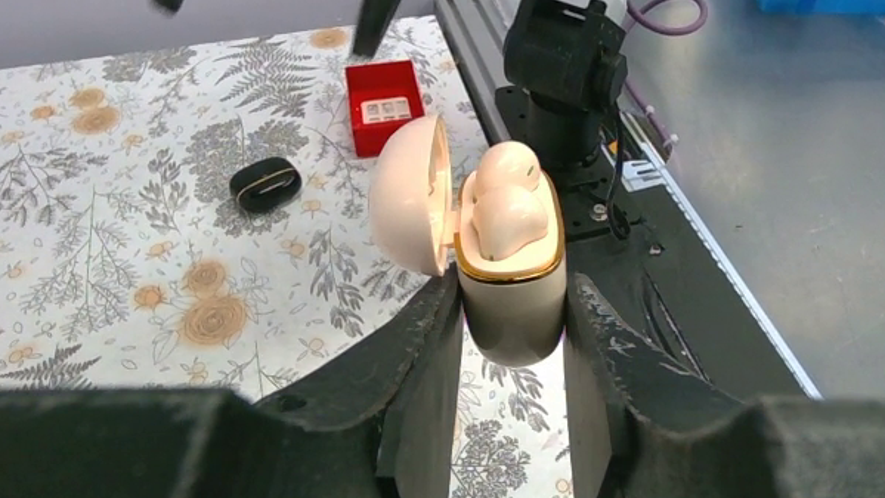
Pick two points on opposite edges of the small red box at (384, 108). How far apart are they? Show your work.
Real size: about 6.5 cm
Edges: (351, 113), (421, 104)
Apparent size = sqrt((421 - 351)^2 + (113 - 104)^2) = 71 px
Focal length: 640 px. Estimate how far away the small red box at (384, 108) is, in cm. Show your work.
Depth = focal length * real size / apparent size = 640 * 6.5 / 71 = 58.6 cm
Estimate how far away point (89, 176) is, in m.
0.534
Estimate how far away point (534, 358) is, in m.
0.135
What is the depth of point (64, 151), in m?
0.555
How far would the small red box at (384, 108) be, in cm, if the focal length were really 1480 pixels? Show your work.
Depth = focal length * real size / apparent size = 1480 * 6.5 / 71 = 135.5 cm
